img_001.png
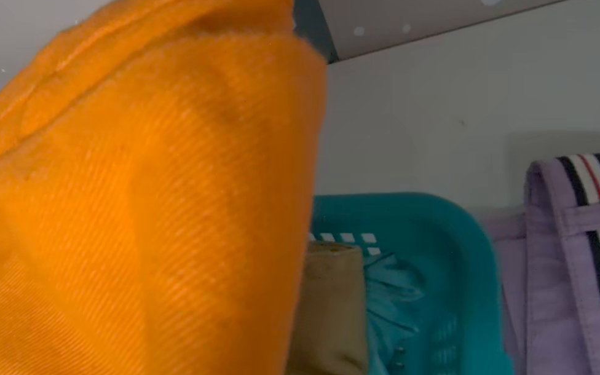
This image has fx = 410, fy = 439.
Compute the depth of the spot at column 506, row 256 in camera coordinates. 27.6 cm
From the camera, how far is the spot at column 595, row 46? 33.3 cm
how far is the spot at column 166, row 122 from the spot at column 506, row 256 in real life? 25.2 cm
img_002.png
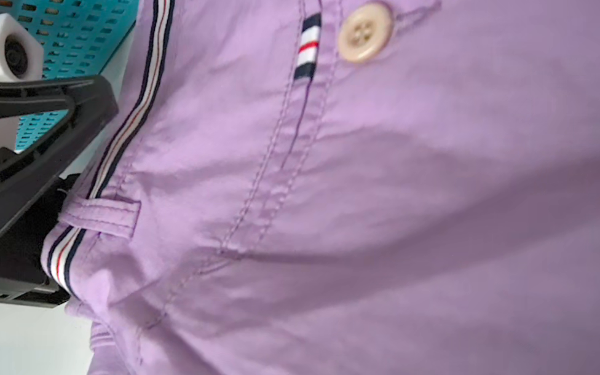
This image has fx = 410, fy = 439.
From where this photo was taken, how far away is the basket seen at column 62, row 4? 24.2 cm
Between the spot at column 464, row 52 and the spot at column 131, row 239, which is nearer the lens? the spot at column 464, row 52
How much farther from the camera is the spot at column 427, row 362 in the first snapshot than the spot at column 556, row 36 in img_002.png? 14.2 cm
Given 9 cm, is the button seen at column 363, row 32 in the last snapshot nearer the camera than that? no
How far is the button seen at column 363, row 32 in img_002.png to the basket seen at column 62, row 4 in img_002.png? 22.2 cm
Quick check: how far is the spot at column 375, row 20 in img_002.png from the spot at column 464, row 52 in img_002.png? 2.4 cm
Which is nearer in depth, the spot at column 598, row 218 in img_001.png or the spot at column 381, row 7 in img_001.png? the spot at column 598, row 218 in img_001.png
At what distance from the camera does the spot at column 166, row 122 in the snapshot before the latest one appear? 7.1 cm
